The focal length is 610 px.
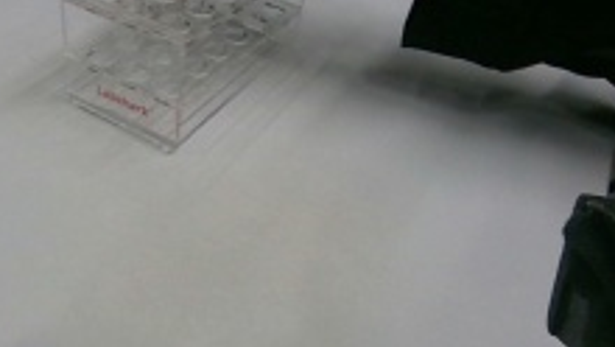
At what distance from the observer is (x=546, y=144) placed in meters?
0.416

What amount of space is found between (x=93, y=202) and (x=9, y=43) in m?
0.166

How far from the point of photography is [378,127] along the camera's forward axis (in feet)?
1.308

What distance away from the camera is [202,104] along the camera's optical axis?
0.378 meters

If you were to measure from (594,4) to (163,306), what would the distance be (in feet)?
0.917

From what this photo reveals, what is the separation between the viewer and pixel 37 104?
0.349 m

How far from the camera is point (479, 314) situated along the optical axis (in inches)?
11.81

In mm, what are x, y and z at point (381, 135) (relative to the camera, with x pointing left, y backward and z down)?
(-44, -392, -23)

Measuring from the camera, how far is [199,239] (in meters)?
0.298

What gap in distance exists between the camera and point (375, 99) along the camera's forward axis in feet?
1.384

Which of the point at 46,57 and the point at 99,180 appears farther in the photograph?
the point at 46,57

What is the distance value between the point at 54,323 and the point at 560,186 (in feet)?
0.969

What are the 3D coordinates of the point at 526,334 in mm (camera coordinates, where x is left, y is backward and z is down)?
(-98, -296, 74)

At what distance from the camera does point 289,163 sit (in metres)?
0.356

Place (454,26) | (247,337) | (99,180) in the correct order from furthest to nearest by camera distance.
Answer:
1. (454,26)
2. (99,180)
3. (247,337)

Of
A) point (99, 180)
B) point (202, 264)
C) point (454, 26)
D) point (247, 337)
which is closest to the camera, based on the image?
point (247, 337)

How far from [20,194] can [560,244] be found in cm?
28.5

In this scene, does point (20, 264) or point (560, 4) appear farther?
point (560, 4)

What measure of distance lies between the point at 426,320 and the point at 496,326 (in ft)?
0.107

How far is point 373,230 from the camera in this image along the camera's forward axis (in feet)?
1.075

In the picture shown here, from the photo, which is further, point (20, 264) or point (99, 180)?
point (99, 180)

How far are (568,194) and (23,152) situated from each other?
313 mm

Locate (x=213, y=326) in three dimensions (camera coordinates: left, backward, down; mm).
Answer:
(42, -263, 67)
